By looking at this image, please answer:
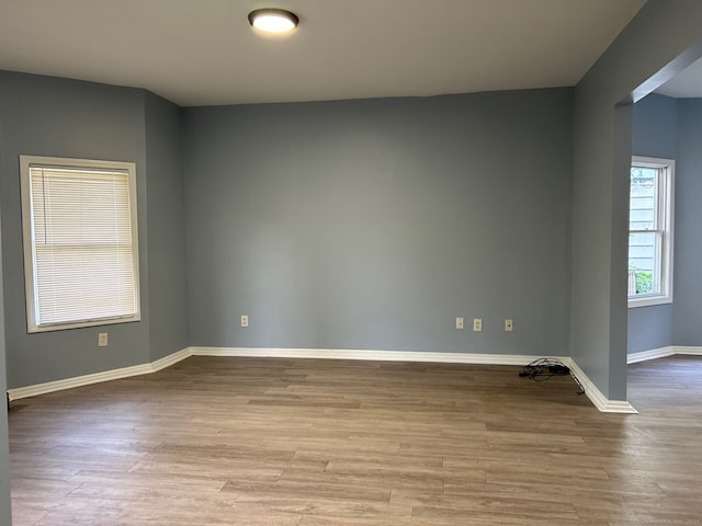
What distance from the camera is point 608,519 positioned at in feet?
6.84

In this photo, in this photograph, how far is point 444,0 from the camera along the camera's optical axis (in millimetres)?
2643

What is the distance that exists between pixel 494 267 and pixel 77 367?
3863 millimetres

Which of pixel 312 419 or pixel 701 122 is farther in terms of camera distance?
pixel 701 122

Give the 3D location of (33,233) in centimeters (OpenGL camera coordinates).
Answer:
(-258, 24, -382)

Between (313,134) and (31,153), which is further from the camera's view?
(313,134)

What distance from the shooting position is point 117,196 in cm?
422

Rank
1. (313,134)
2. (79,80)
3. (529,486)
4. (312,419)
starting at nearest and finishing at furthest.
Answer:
1. (529,486)
2. (312,419)
3. (79,80)
4. (313,134)

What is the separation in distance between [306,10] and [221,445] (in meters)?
2.66

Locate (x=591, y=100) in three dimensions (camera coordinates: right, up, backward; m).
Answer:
(1.91, 1.29, -3.73)

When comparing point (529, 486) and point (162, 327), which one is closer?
point (529, 486)

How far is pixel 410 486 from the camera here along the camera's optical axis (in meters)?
2.38

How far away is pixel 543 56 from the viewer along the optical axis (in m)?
3.53

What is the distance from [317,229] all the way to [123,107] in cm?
207

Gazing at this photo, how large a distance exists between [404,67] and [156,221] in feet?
8.70

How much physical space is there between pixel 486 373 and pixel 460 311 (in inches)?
25.4

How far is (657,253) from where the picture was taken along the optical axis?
484cm

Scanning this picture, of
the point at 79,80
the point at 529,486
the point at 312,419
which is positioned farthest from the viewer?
the point at 79,80

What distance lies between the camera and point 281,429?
3.10 metres

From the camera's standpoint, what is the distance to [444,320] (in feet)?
15.2

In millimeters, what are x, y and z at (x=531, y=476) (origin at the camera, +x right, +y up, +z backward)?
(947, -1119, -2465)

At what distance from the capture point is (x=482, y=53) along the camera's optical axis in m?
3.45

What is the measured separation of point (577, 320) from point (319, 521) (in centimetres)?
306
